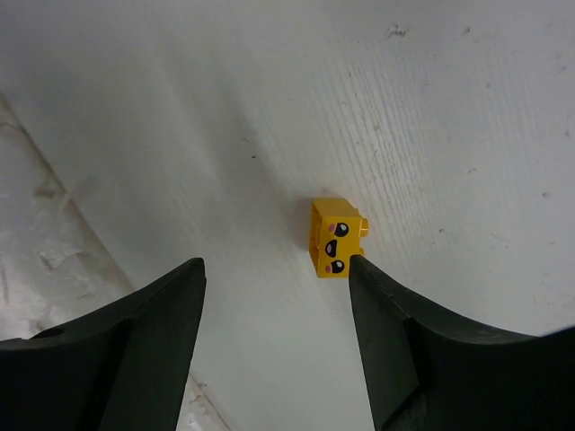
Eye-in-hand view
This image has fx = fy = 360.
true distance the spot at (257, 250) to the spot at (216, 305): 0.042 metres
estimated 3D distance, the spot at (238, 193) to the spot at (138, 17): 0.092 metres
sensor-to-spot at (238, 193) distance: 0.186 metres
sensor-to-spot at (38, 265) distance: 0.186 metres
camera depth of the spot at (138, 230): 0.187 metres
